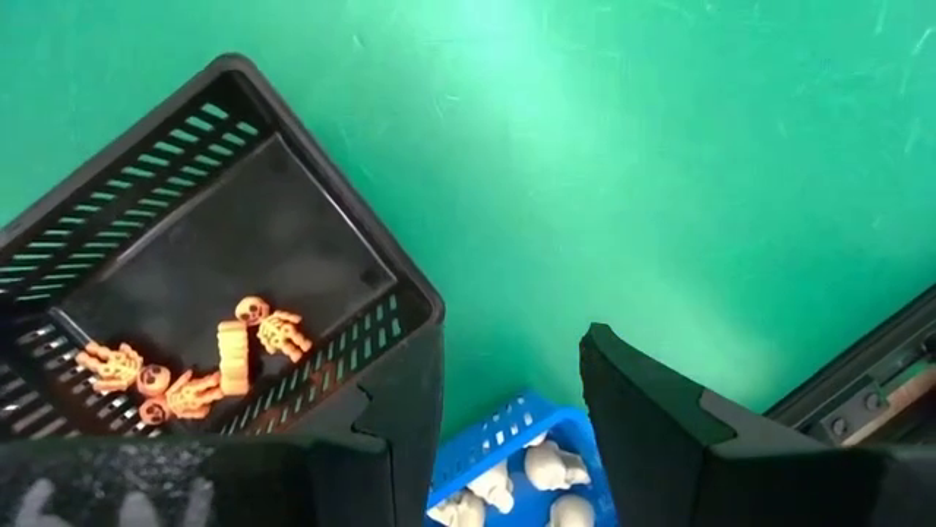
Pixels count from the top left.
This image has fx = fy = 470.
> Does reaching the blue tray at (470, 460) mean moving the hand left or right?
left
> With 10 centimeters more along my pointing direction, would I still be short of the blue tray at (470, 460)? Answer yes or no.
no
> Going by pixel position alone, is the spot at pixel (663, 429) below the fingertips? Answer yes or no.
yes
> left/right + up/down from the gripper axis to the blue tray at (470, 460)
left by 1.1 centimeters, then down by 8.3 centimeters
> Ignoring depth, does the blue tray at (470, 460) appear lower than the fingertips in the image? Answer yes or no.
yes
